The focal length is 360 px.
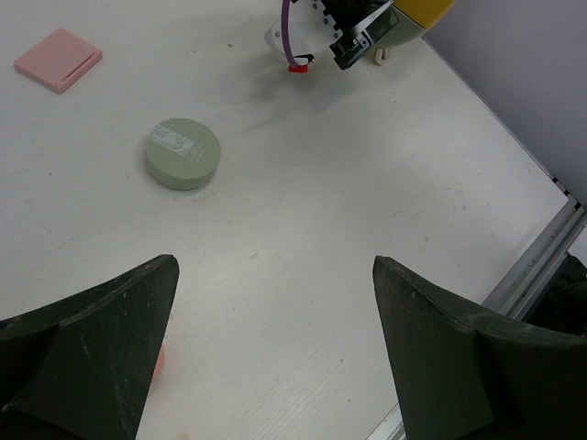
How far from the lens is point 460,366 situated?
7.4 centimetres

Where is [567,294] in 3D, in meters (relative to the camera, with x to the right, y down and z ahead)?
(0.372, 0.095, 0.472)

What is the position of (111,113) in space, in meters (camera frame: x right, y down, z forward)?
(-0.194, -0.122, 0.396)

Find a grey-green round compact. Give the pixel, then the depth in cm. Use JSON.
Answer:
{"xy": [183, 153], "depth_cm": 37.3}

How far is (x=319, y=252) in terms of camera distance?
1.349 ft

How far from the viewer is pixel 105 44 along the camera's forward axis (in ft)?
1.42

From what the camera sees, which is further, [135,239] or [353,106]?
[353,106]

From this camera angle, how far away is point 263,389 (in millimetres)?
331

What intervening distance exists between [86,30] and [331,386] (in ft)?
1.62

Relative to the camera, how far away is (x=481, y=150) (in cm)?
59.3

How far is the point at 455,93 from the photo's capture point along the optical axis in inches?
25.13

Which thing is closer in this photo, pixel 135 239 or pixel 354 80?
pixel 135 239

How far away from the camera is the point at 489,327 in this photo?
0.240ft

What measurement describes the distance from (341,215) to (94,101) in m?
0.31

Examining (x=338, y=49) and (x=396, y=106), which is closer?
(x=338, y=49)

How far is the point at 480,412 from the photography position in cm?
6.8

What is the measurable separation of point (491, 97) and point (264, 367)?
2.197ft

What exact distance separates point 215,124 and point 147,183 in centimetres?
11.7

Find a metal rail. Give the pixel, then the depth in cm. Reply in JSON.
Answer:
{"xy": [541, 257], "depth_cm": 53.2}
